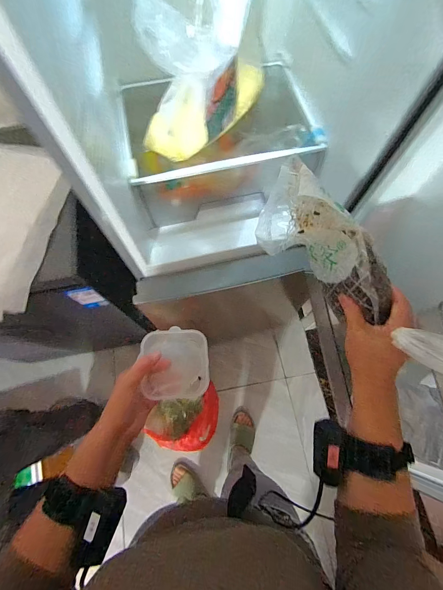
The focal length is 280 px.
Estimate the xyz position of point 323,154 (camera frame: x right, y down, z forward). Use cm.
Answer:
(21.9, -30.4, 60.8)

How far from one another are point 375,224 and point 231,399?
1.122 m

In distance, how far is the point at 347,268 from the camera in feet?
1.131

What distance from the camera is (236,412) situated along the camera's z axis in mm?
1338

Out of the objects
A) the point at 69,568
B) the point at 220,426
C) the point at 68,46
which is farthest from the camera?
the point at 220,426

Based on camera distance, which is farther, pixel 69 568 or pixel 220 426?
pixel 220 426

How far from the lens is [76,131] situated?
1.096ft

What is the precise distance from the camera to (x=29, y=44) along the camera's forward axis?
249 millimetres

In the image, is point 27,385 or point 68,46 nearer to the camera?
point 68,46

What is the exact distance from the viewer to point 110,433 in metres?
0.353

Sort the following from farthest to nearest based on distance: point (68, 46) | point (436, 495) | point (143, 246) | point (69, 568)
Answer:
point (143, 246) > point (436, 495) > point (68, 46) > point (69, 568)

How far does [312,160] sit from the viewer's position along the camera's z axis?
624 millimetres

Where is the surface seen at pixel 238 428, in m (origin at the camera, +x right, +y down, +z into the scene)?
(0.079, 0.610, 1.291)

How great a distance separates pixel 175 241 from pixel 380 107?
18.64 inches

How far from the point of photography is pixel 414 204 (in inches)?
16.39

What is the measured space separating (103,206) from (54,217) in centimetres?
33.7

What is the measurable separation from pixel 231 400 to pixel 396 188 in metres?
1.196

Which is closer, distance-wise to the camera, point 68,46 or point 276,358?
point 68,46

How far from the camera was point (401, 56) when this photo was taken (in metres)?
0.387

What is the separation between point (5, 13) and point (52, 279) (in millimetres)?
549

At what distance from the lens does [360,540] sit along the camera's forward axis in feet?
1.036

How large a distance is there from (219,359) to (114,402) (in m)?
1.062

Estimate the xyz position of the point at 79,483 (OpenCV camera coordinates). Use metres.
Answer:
(-0.163, 0.217, 0.324)
